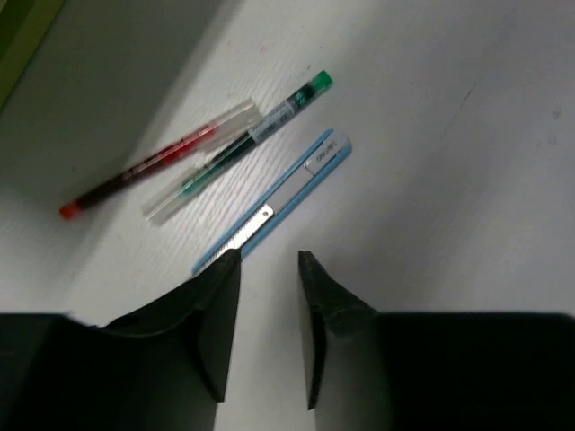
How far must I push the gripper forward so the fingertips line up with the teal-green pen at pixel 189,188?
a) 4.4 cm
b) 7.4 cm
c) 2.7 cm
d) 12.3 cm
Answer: b) 7.4 cm
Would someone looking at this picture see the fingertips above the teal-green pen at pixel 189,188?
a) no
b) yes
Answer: a) no
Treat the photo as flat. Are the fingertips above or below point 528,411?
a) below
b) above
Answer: b) above
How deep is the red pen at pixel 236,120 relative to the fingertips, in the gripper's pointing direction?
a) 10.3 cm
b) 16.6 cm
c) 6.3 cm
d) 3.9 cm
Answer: a) 10.3 cm
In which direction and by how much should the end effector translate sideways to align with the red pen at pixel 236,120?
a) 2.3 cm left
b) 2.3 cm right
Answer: a) 2.3 cm left
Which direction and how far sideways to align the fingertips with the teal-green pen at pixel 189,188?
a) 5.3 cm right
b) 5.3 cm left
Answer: b) 5.3 cm left
